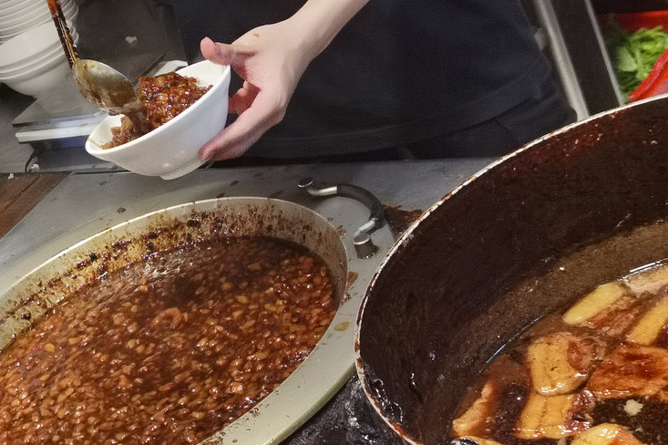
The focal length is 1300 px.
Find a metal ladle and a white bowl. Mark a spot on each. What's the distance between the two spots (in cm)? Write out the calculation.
Metal ladle: at (83, 68), depth ≈ 114.1 cm
White bowl: at (172, 133), depth ≈ 105.7 cm
Gap across the image ≈ 10.0 cm
Depth gap = 114.1 − 105.7 = 8.4 cm
Straight-line distance = √(gap across the image² + depth gap²) = √(10.0² + 8.4²) = 13.1 cm
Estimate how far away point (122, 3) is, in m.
1.84
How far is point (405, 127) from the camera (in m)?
1.31
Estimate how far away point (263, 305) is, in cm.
116.1
